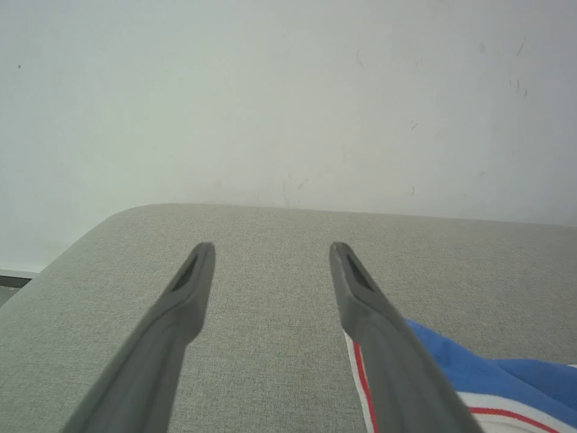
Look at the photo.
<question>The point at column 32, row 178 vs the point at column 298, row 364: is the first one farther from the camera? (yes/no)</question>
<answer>yes</answer>
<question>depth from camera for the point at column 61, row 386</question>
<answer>220 mm</answer>
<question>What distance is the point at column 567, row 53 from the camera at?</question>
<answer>482 mm</answer>
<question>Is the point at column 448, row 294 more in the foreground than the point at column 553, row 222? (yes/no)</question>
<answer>yes</answer>
